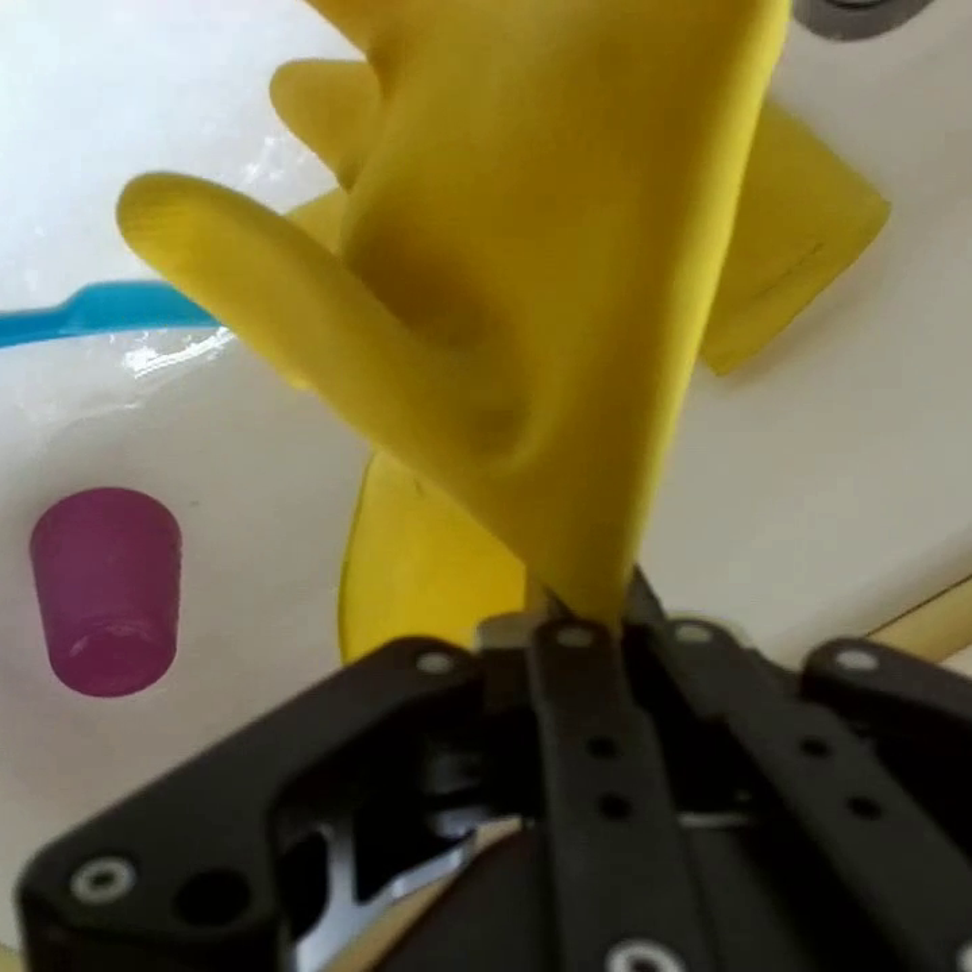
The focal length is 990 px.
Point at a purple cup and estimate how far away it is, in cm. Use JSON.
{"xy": [104, 542], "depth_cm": 47.2}
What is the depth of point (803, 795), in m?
0.090
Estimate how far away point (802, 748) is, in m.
0.097
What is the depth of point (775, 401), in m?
0.580
